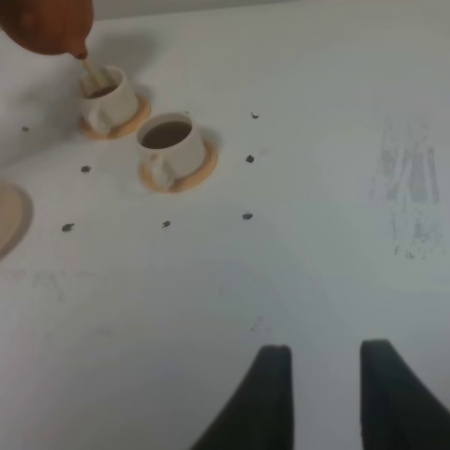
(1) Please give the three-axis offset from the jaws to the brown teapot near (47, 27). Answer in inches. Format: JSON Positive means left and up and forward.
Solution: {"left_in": 8.2, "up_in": 1.9, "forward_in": 15.6}
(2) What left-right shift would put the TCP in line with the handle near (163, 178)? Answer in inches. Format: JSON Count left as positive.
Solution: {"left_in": 4.8}
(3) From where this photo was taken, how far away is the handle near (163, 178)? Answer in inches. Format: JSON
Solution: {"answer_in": 19.7}
